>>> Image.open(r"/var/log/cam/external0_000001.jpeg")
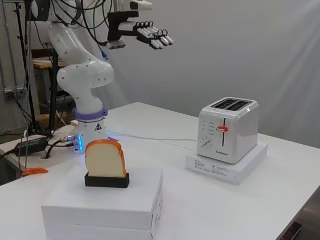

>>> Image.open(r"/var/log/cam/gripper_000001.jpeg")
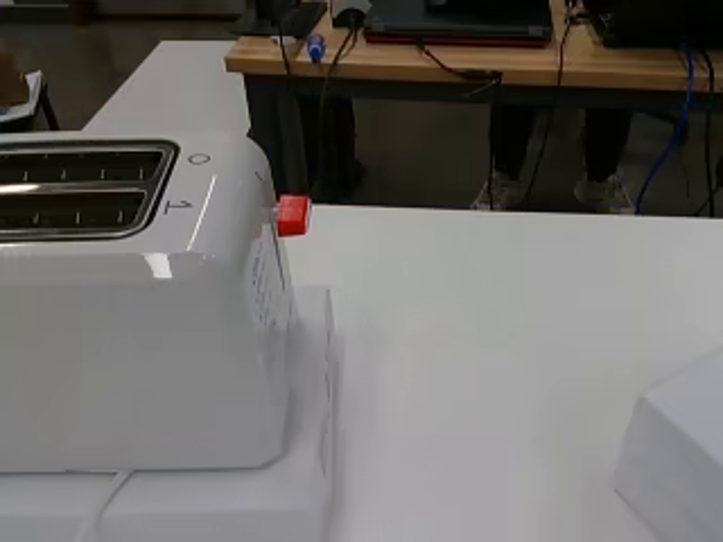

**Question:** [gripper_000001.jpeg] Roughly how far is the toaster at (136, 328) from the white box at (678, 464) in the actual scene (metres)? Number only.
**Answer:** 0.341

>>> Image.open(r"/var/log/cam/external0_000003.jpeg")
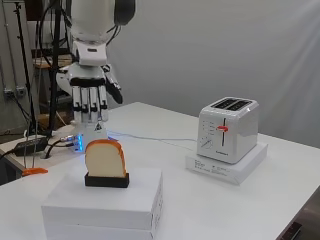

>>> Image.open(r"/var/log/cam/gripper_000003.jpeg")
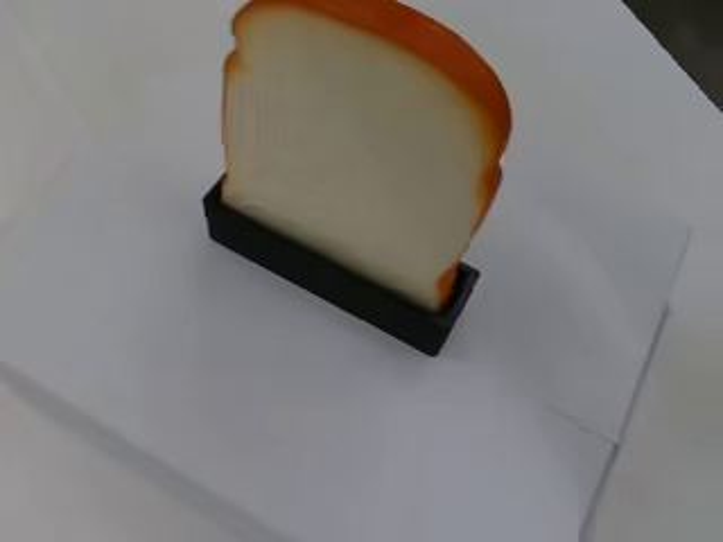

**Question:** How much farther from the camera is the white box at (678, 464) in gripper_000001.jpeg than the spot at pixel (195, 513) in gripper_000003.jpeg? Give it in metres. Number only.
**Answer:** 0.117

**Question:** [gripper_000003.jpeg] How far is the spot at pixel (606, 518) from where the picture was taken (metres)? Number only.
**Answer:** 0.342

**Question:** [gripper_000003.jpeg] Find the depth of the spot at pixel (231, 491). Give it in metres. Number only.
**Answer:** 0.307

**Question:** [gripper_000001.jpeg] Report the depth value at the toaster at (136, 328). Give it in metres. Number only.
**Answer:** 0.381

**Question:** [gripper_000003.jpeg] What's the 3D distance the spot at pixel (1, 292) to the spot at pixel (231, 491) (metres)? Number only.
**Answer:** 0.153

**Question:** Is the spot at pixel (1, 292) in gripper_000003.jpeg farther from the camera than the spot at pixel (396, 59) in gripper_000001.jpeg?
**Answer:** no

